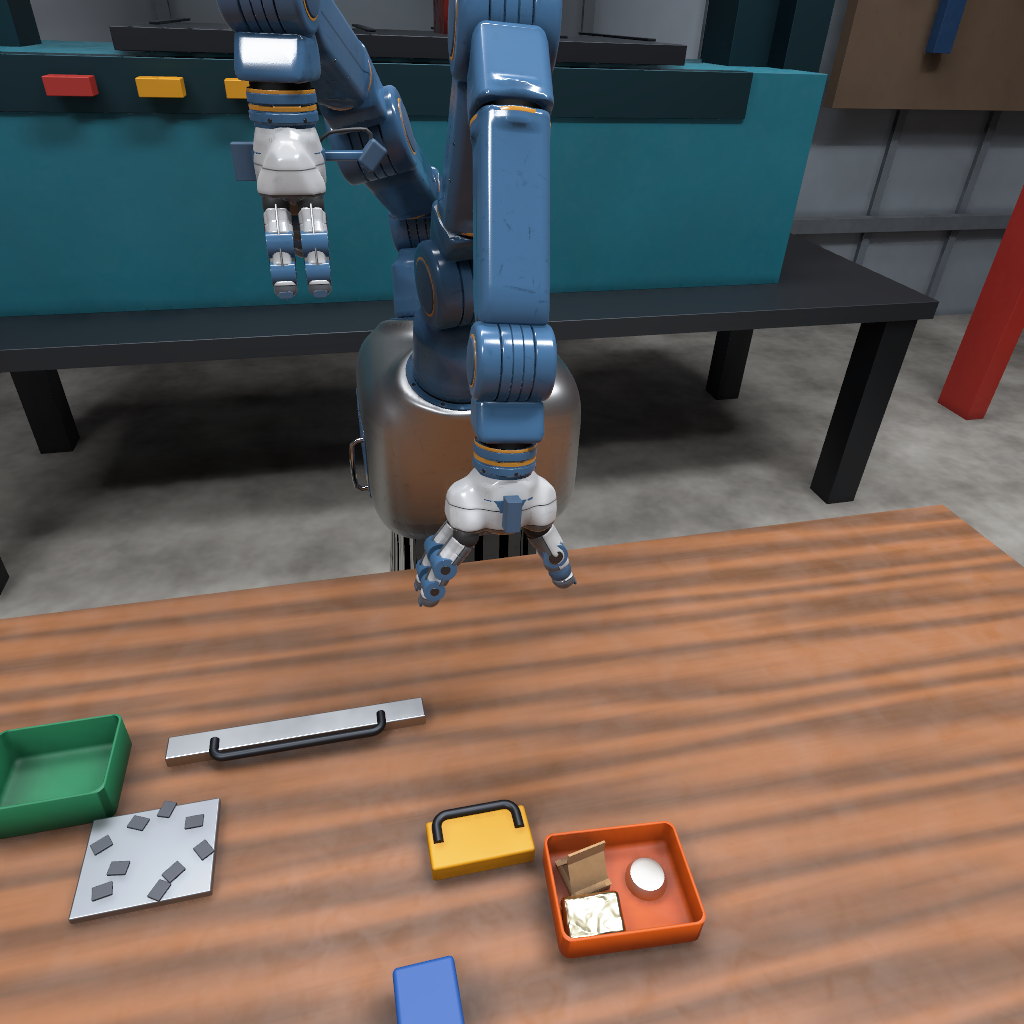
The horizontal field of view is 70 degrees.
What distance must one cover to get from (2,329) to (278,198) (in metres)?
1.729

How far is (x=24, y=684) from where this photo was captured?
2.868 ft

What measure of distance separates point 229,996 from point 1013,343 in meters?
3.860

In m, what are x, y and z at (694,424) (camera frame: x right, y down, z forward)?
(0.843, -0.404, 3.367)

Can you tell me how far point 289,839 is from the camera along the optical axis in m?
0.723

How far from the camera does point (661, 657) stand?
3.107ft

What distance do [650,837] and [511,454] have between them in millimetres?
405

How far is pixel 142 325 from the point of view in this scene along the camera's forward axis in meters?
1.988

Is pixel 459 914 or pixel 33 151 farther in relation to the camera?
pixel 33 151

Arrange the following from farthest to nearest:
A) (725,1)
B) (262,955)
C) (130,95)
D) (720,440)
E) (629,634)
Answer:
(720,440) > (725,1) > (130,95) > (629,634) > (262,955)

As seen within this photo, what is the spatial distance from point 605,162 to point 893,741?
1.849m

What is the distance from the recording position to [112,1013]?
594 mm

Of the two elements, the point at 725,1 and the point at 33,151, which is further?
the point at 725,1

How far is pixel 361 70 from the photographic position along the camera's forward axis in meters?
0.778

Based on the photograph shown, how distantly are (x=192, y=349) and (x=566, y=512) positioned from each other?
139.1 cm

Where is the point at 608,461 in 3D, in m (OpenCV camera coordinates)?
(0.405, -0.212, 3.059)

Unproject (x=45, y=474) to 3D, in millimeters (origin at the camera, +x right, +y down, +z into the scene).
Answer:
(-1811, -146, 2829)

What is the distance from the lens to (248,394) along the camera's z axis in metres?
3.470

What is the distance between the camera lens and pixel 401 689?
887 millimetres

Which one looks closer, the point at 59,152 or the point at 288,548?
the point at 59,152

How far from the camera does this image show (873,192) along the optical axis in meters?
4.183

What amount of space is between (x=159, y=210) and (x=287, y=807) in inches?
70.22

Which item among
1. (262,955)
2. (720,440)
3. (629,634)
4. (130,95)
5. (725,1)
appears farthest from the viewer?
(720,440)
